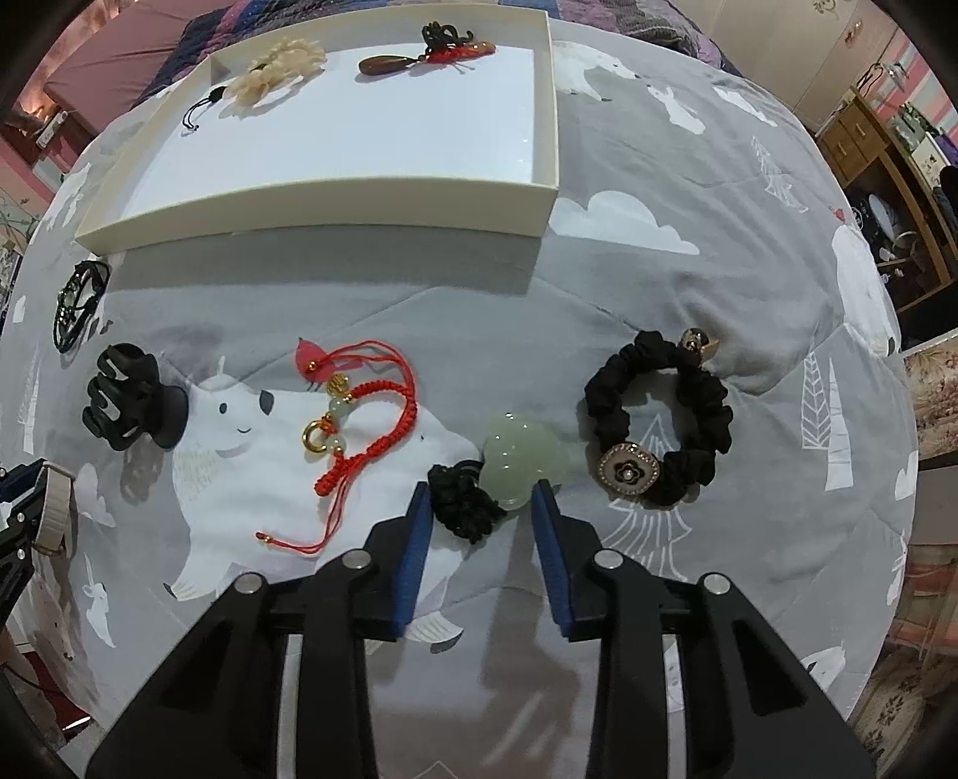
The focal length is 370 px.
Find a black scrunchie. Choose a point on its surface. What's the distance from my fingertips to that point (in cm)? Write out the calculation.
Where the fingertips would meet: at (483, 495), depth: about 12.9 cm
Black scrunchie: at (464, 507), depth: about 12.2 cm
Ahead = object depth - fingertip depth = 12.2 - 12.9 = -0.7 cm
Right of the fingertips: about -0.7 cm
Down from the fingertips: about 0.2 cm
Straight-line distance = sqrt(ahead^2 + right^2 + down^2) = sqrt((-0.7)^2 + (-0.7)^2 + 0.2^2) = 1.0 cm
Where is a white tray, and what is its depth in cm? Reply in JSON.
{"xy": [427, 144], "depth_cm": 16.6}
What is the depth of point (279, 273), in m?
0.15
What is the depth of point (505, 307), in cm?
14.8
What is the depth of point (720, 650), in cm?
4.3
